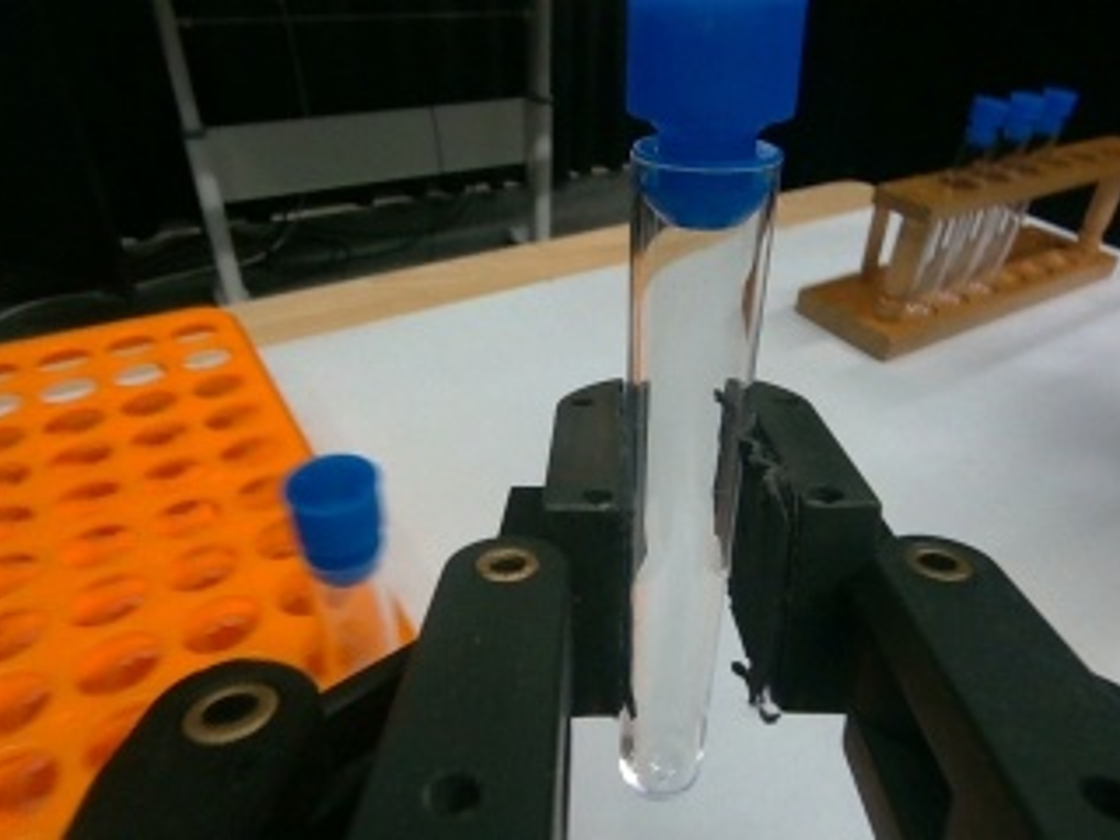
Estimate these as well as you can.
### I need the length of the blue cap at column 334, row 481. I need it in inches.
0.9

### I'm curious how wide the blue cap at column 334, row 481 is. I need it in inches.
0.5

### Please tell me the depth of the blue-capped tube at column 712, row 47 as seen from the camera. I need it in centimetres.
5.7

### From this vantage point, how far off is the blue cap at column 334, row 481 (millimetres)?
129

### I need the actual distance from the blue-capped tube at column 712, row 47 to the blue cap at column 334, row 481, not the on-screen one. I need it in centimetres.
9.8

